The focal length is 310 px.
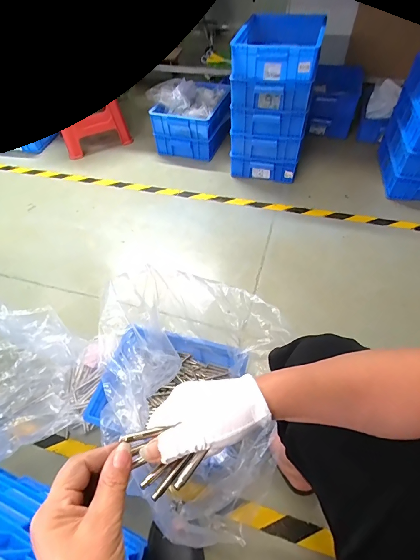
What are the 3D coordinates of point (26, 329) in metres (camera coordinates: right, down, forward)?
(-0.434, 0.117, 0.727)

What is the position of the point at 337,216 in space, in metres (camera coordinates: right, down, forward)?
(0.522, -0.260, 1.257)

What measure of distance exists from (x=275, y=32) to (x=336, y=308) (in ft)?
3.360

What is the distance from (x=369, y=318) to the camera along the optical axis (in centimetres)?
103.3

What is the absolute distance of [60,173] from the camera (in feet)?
4.987

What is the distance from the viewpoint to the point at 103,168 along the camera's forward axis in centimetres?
160.1

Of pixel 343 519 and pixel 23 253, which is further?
pixel 23 253

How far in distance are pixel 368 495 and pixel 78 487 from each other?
32.6 centimetres

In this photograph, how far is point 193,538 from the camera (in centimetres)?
54.5

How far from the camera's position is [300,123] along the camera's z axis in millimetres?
1132

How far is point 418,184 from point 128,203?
1145 mm

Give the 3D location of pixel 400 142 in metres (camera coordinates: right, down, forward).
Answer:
(0.708, -0.510, 1.142)

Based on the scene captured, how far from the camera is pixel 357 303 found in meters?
1.049

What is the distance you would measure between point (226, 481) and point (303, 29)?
135.5 centimetres

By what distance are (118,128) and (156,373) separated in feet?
4.441

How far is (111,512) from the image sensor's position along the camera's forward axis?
9.19 inches

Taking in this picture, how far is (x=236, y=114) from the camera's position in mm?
1185

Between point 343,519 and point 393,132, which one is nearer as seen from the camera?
point 343,519

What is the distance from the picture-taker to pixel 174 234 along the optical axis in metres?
1.209

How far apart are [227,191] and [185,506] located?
116.8cm

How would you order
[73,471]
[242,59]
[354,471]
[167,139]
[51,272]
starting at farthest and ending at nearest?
1. [167,139]
2. [51,272]
3. [242,59]
4. [354,471]
5. [73,471]

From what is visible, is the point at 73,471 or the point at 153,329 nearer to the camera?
the point at 73,471

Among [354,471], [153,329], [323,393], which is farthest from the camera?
[153,329]
